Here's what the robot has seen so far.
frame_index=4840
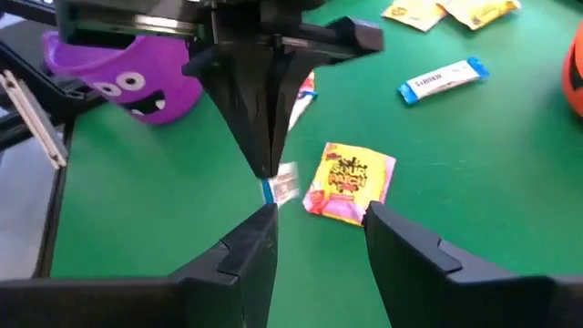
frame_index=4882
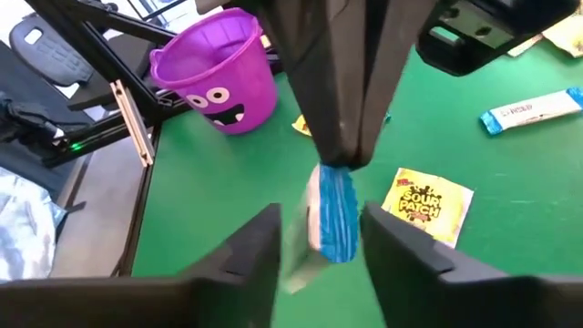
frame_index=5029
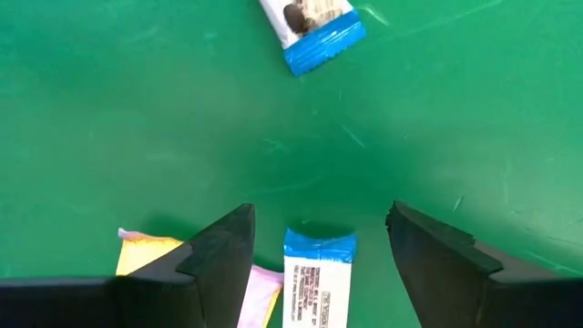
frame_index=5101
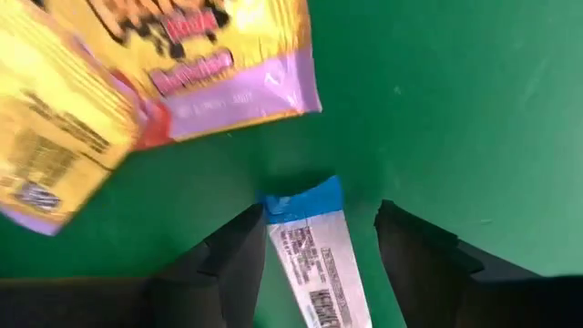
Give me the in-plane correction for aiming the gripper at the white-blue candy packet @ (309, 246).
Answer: 0.5 centimetres to the left, 1.5 centimetres down.
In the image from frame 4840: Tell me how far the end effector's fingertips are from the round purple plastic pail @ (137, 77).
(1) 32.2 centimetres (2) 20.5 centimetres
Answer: (1) 32.2 centimetres
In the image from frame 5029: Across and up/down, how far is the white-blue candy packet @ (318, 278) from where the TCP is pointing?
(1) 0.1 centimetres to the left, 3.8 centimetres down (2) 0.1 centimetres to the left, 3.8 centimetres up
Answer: (1) 0.1 centimetres to the left, 3.8 centimetres down
